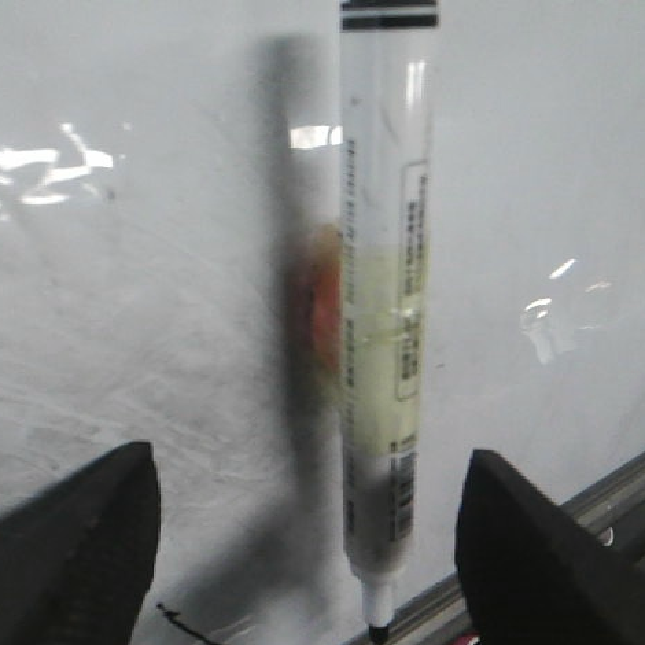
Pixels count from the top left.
1. How should I move — left/right, up/down — so the gripper aims at the marker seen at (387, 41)? I need it in cm.
1.2 centimeters right; 7.2 centimeters up.
2. What is the remaining forward travel for the fingers to reach the marker? I need it in cm.
1.3 centimeters.
